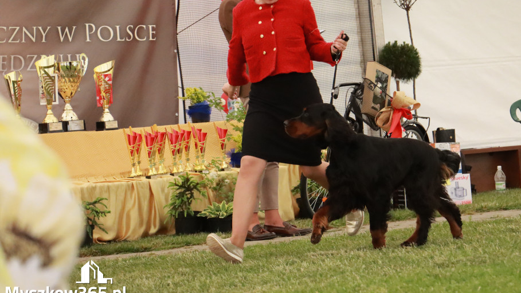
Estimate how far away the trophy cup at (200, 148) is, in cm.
1145.3
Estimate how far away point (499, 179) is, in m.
15.391
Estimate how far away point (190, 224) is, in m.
10.523
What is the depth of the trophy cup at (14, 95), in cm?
1106.2
